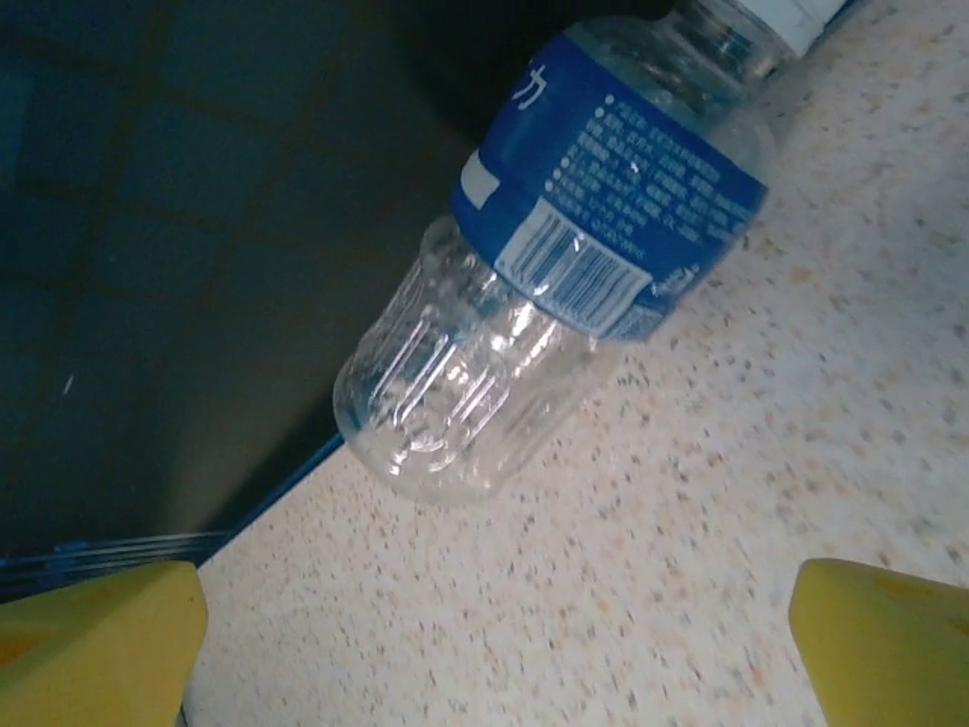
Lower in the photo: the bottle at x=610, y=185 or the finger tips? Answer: the finger tips
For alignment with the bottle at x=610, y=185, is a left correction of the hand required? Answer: no
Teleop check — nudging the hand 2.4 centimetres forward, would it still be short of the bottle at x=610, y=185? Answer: yes
